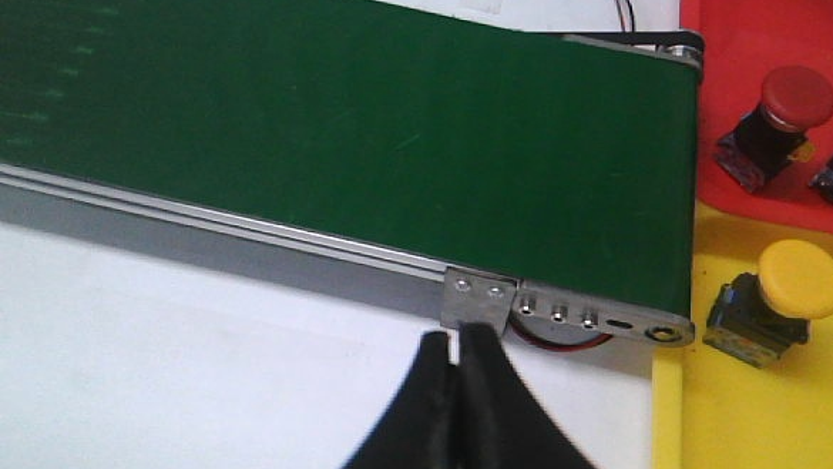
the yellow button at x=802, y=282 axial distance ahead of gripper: 18.0 cm
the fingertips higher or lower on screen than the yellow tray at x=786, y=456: Higher
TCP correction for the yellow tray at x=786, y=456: 15.9 cm right / 17.1 cm down
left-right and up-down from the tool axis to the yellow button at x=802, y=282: 15.0 cm right / 7.5 cm down
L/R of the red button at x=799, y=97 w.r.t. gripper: Right
